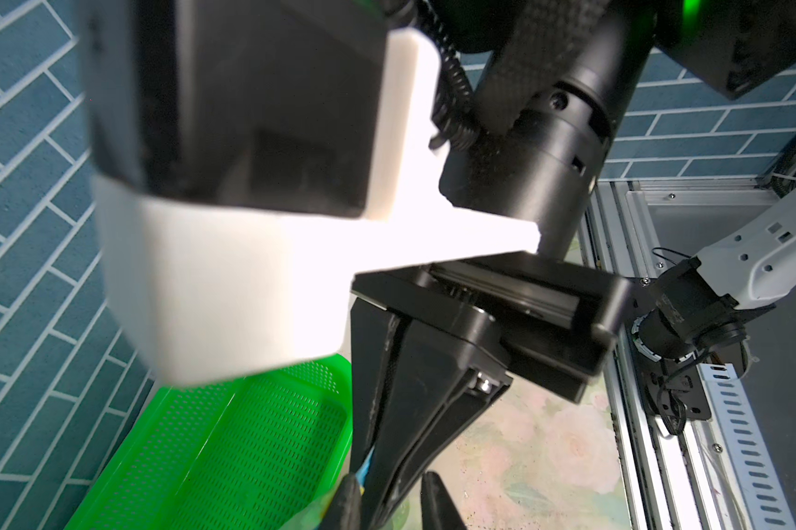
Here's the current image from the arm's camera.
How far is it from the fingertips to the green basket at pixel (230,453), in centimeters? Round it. About 44 centimeters.
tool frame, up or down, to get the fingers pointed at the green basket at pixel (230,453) Down.
